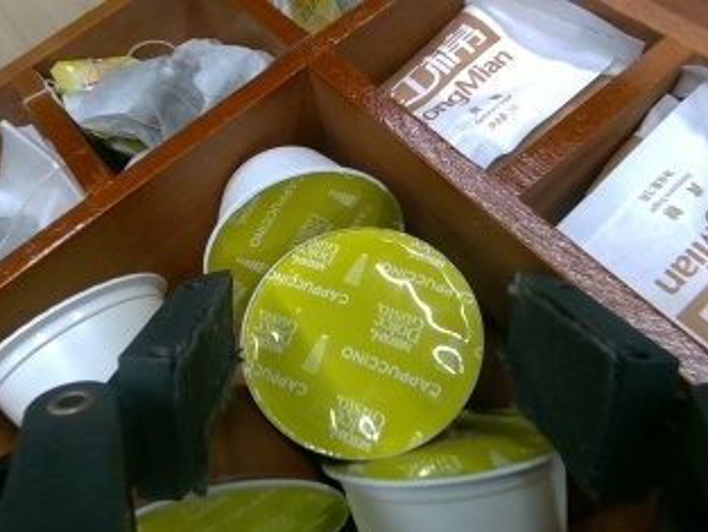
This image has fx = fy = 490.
### Set the gripper width for the yellow-green foil lid at (363,333): how wide is it (centimetres)?
Approximately 4.4 cm.

### Let me know the depth of the yellow-green foil lid at (363,333). (Unit: centimetres)
Approximately 10.3 cm.

